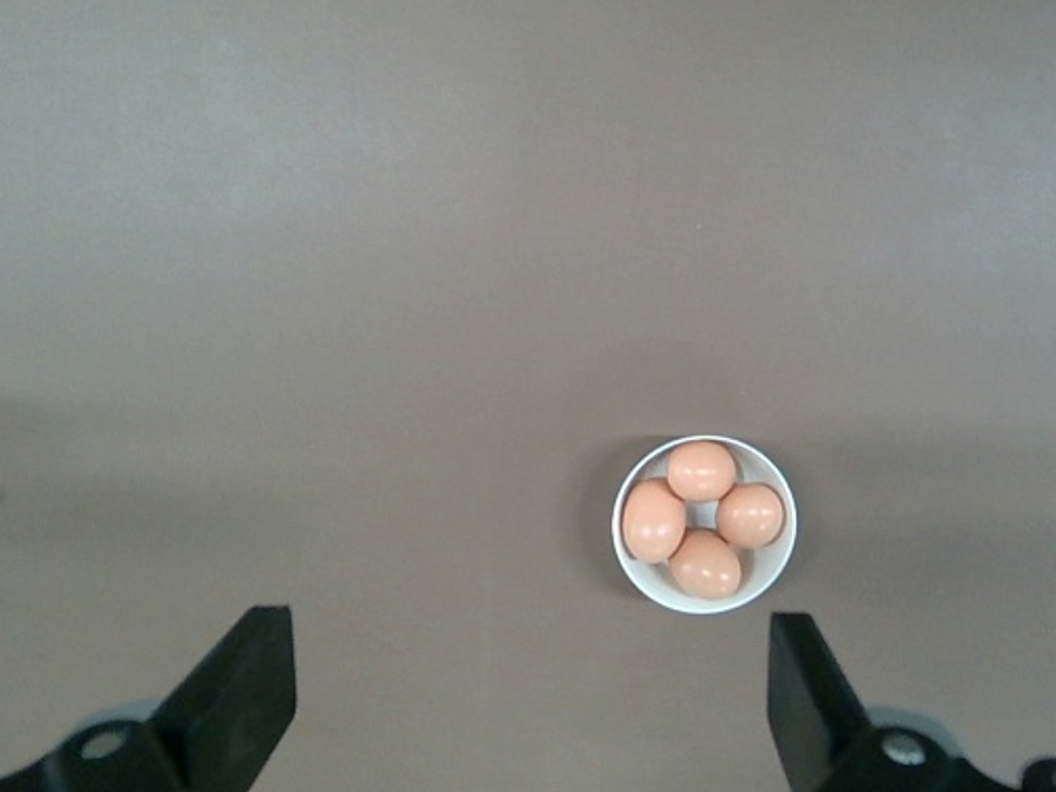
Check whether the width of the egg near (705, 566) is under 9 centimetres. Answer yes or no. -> yes
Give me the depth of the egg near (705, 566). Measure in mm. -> 509 millimetres
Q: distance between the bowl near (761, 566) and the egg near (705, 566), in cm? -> 4.6 centimetres
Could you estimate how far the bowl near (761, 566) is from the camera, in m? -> 0.530 metres
